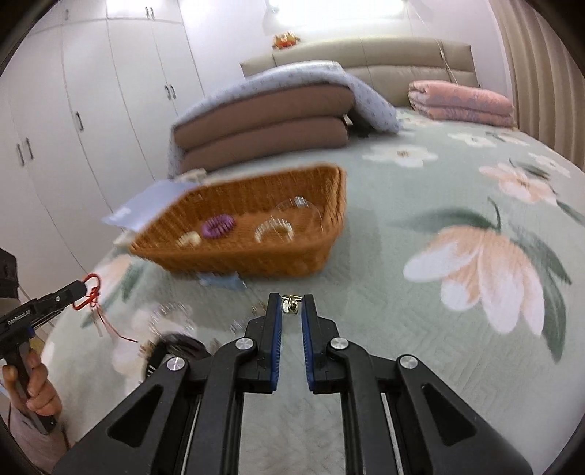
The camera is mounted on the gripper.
Question: how much further is the blue-grey card near column 146, row 208 than the floral green bedspread near column 457, row 292 from the cam
Roughly is fine.
Answer: 12 inches

Question: i need the depth for pixel column 133, row 116
Roughly is fine.
Answer: 41 inches

Question: From where the camera sits, does pixel column 278, row 254 lie nearer than pixel column 212, row 277?
Answer: Yes

Question: Pixel column 198, row 194 vs pixel column 332, row 201: is the first one nearer the camera?
Answer: No

Question: Compute the depth of pixel column 349, row 182 in camera coordinates. Roughly is fine.
Answer: 16 inches

Question: Say the depth of pixel column 320, row 122. Roughly is fine.
Answer: 24 inches

